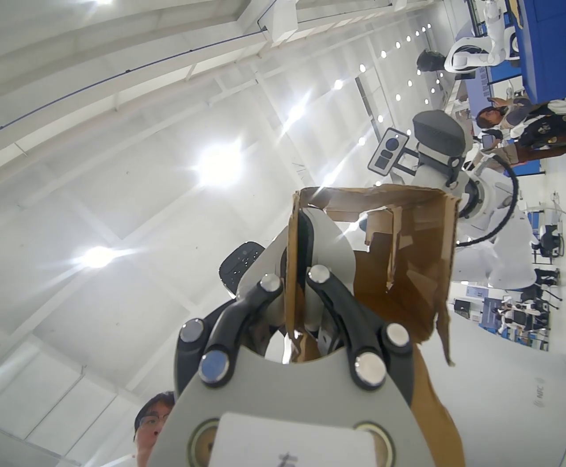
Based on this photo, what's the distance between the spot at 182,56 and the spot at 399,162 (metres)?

3.99m

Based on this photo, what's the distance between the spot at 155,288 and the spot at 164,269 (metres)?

0.37m

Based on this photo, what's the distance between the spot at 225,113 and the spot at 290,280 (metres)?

4.56m

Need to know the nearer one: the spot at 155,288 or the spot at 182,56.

The spot at 182,56

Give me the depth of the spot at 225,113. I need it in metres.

3.95m

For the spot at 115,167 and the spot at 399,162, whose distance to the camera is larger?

The spot at 115,167

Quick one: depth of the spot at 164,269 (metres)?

3.67m

